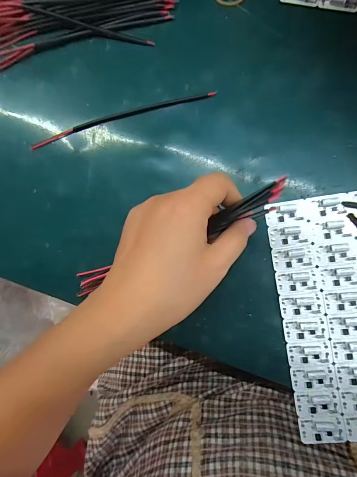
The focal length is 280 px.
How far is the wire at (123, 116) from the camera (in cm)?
27.8
